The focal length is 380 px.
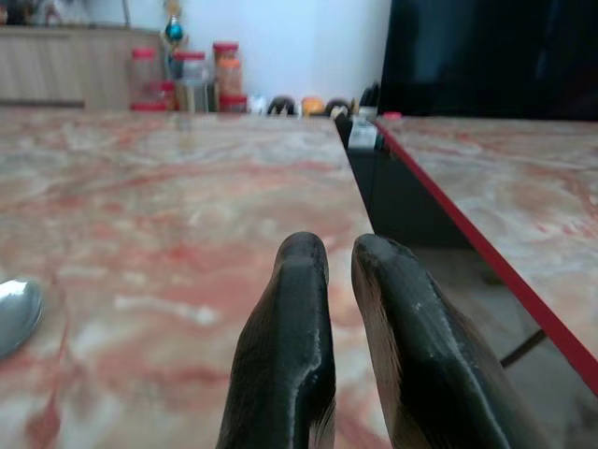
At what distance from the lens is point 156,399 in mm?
175

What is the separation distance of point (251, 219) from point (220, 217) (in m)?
0.030

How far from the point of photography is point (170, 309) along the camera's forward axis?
0.231 m

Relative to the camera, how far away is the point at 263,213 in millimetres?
355

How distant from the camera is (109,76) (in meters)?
1.087

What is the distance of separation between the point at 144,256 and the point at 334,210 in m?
0.176

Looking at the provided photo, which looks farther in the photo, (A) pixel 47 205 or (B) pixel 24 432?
(A) pixel 47 205

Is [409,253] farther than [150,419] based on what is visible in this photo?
No

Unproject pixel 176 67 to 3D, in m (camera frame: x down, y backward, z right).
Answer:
(-0.586, -1.395, -0.469)

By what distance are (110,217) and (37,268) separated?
0.090 meters

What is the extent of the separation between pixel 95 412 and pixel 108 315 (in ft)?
0.223

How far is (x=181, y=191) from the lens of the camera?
404mm

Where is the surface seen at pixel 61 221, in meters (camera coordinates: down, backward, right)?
(-0.003, -0.338, -0.218)

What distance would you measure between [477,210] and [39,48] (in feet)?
3.458

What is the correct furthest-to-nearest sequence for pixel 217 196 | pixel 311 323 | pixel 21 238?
pixel 217 196 > pixel 21 238 > pixel 311 323

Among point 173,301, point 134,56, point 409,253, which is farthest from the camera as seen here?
point 134,56

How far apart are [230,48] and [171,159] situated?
3.534 feet

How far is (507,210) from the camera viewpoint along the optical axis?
37.8cm

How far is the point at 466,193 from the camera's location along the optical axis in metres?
0.422

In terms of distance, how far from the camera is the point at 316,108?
1.468 m

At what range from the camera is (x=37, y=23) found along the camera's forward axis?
1.117 meters

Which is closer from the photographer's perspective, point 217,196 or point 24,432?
point 24,432

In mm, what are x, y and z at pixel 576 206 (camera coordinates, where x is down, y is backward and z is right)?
(-19, -392, 289)
